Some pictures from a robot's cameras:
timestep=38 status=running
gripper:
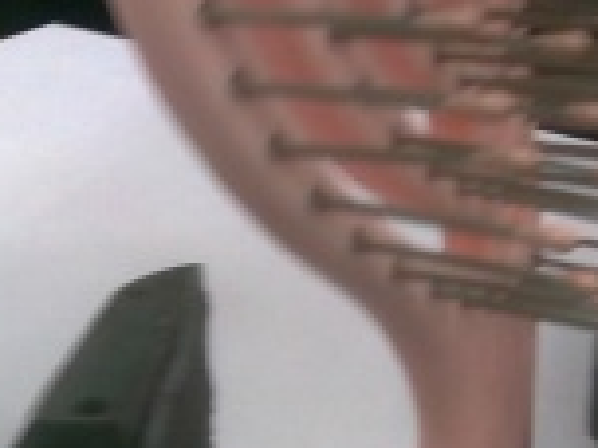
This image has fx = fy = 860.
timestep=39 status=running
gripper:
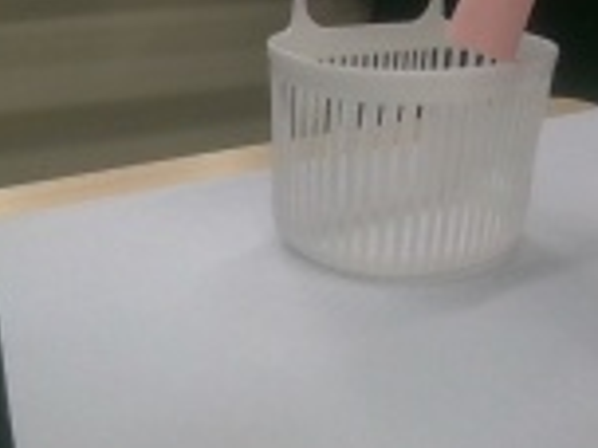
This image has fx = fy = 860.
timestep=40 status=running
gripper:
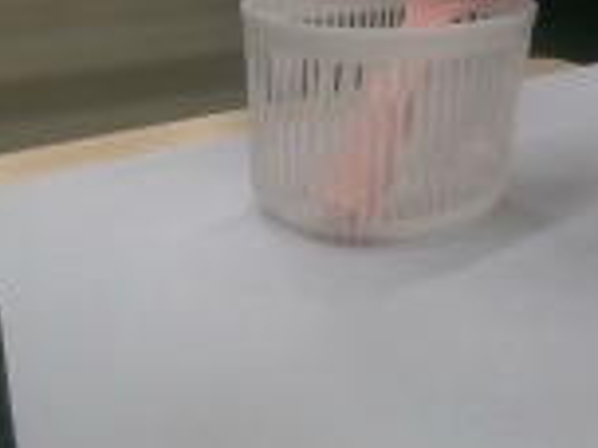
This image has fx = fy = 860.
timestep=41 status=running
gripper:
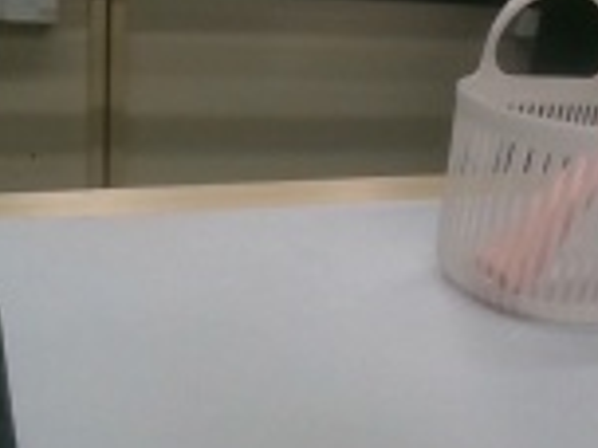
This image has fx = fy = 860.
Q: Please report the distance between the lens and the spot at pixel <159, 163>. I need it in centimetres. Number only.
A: 164.8
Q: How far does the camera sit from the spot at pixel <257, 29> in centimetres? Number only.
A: 161.9
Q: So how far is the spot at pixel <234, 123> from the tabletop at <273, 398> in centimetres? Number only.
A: 139.9
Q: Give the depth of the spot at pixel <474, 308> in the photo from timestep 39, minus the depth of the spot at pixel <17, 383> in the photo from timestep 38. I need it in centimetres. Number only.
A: 9.3
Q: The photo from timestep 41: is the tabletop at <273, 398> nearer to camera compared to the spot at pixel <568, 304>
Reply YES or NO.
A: YES
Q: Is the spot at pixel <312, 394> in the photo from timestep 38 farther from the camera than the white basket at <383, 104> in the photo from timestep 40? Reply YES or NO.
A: NO
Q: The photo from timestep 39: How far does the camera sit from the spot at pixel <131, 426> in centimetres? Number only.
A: 27.2
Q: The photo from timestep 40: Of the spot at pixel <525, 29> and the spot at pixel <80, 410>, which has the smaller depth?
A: spot at pixel <80, 410>
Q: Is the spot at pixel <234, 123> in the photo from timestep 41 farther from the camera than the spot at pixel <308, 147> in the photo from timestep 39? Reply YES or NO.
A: YES
